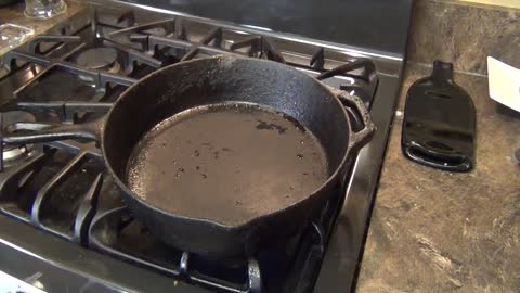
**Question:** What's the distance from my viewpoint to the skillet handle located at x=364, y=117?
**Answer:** 1.06 m

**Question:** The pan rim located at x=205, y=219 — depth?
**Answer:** 0.91 m

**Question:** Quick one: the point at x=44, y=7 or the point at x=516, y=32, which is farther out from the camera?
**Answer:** the point at x=44, y=7

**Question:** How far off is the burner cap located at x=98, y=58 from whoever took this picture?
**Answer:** 1.42 m

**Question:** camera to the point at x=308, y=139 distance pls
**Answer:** 1.20 m

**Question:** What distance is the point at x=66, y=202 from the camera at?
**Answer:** 1.14 m

